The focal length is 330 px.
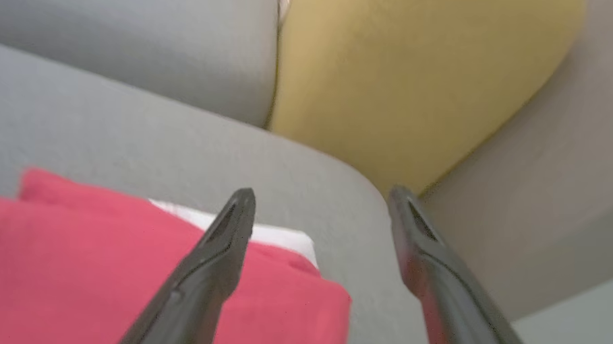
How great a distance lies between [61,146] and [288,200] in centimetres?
18.0

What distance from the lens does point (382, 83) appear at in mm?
441

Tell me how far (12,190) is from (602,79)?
1.894 ft

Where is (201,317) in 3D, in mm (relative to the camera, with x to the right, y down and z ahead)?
(-22, 30, 69)

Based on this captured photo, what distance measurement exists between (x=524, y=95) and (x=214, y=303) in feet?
1.729

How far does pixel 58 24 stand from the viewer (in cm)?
41.1

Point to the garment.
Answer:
[53, 278]

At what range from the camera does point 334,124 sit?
0.490 meters

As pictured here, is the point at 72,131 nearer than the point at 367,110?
Yes

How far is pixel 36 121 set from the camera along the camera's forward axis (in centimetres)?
23.6

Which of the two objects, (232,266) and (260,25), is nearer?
(232,266)

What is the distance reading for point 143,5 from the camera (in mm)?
442

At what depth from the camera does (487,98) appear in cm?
46.0

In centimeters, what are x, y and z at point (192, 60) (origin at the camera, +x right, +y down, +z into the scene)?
(-16.2, -16.0, 47.7)

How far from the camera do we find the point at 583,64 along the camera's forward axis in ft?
1.326

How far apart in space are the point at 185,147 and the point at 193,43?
24.6 cm

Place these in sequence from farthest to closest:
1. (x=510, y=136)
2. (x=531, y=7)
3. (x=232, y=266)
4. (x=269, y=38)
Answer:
1. (x=269, y=38)
2. (x=510, y=136)
3. (x=531, y=7)
4. (x=232, y=266)

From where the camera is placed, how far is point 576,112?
40.1 cm
